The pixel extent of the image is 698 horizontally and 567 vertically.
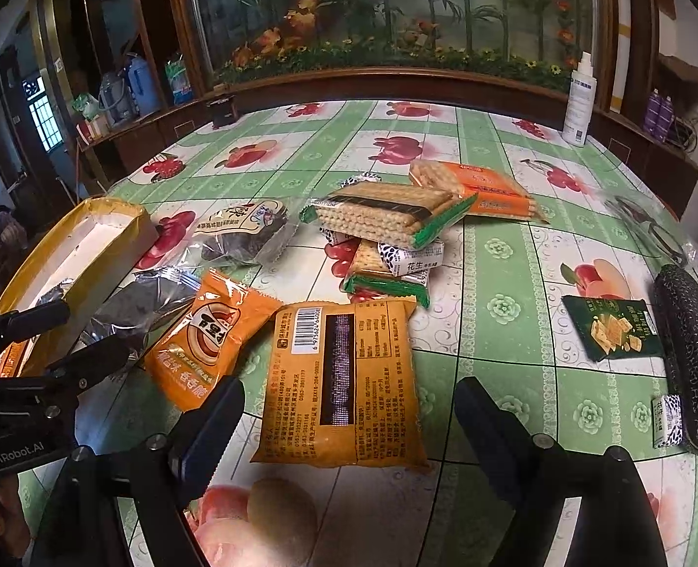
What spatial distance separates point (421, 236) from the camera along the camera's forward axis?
14.0 centimetres

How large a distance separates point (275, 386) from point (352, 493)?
6.2 centimetres

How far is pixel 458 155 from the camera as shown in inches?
12.59

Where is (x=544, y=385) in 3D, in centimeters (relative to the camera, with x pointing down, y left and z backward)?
(5.4, -10.8, -13.4)

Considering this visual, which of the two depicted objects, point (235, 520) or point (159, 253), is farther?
point (159, 253)

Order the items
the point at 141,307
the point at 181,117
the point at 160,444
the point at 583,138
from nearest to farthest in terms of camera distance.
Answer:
the point at 160,444
the point at 141,307
the point at 583,138
the point at 181,117

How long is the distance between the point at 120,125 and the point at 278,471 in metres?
1.86

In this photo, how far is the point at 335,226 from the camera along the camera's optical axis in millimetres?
195

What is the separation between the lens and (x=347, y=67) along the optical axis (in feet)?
3.28

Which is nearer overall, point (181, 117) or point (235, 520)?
point (235, 520)

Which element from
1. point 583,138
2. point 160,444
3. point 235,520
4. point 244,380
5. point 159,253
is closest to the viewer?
point 160,444

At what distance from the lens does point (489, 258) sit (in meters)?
0.20

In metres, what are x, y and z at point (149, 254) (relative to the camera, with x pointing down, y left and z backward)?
(-0.031, 0.195, -0.248)

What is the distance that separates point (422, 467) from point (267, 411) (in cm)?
7.5

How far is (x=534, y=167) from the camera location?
297mm

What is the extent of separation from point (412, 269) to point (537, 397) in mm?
99

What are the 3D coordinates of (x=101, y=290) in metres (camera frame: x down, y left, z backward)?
(0.003, 0.223, -0.206)

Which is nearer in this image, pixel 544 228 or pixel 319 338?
pixel 319 338

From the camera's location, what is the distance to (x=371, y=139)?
0.36 metres

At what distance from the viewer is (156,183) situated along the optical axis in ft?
1.23

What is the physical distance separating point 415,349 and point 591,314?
123 millimetres

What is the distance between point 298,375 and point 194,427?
0.07 metres

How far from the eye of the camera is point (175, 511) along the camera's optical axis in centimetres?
4.3
